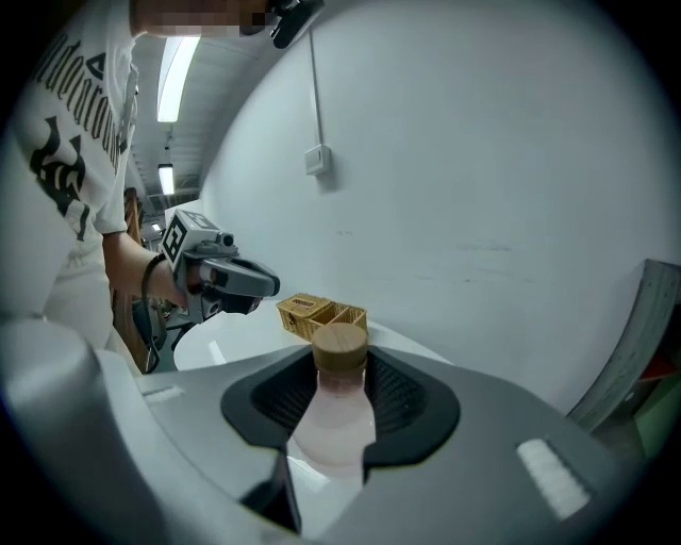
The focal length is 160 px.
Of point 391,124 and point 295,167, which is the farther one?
point 295,167

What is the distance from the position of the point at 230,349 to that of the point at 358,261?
1.837 ft

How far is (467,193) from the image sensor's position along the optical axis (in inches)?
12.13

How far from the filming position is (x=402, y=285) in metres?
0.48

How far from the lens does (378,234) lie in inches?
19.08

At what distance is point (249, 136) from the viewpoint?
0.81m

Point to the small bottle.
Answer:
[332, 420]

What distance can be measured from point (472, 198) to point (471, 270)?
7.09 inches

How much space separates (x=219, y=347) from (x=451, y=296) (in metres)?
0.80

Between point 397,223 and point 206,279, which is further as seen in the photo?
point 397,223

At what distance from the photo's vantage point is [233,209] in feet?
3.92

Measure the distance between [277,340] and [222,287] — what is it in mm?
417

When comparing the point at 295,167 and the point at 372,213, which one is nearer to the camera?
the point at 372,213

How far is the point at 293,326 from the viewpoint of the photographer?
1.723 ft

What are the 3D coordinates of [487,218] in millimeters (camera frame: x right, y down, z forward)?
(347, -121, 295)

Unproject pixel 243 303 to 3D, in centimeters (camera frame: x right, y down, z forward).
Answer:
(-15.5, 5.4, 22.7)

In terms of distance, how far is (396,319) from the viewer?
519mm

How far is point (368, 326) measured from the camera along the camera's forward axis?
55.1 cm
